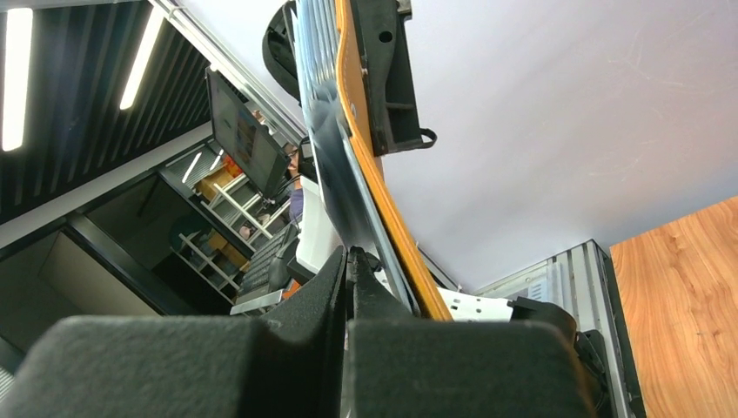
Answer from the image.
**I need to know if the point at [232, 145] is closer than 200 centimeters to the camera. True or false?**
true

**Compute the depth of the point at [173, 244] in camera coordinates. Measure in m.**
4.385 meters

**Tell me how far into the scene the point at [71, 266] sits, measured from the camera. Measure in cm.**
369.2 centimeters

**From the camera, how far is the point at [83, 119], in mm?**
3112 millimeters

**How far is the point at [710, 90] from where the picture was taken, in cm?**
50.1 centimeters

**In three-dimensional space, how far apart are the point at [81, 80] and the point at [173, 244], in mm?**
2121 millimeters

